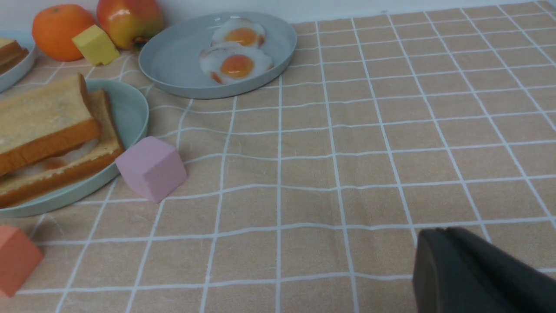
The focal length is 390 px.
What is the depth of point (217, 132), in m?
0.401
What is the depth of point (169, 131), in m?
0.403
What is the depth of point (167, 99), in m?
0.449
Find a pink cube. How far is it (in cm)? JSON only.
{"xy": [149, 164], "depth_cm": 32.3}
